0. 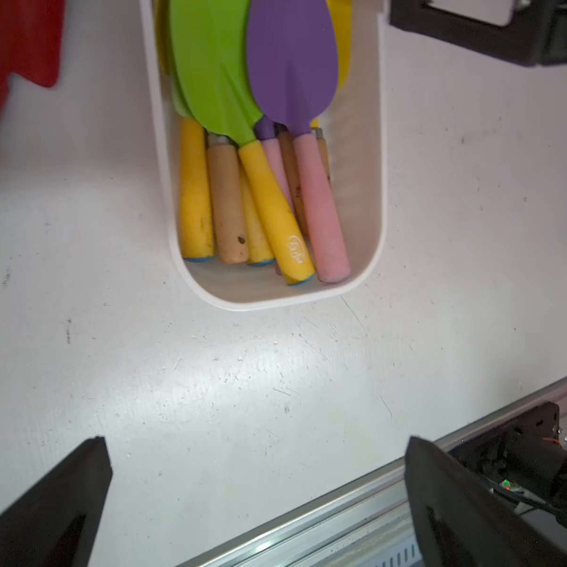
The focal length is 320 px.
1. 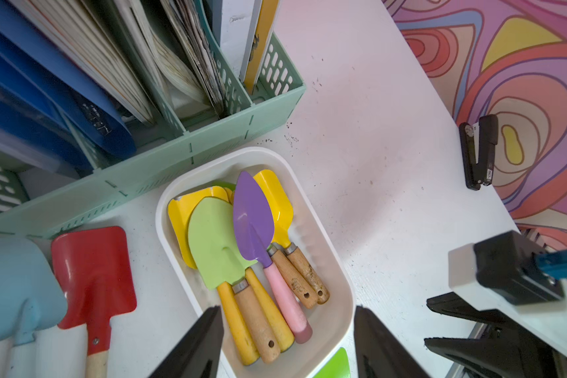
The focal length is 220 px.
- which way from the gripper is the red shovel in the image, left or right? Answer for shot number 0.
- left
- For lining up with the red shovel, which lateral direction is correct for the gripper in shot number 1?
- left
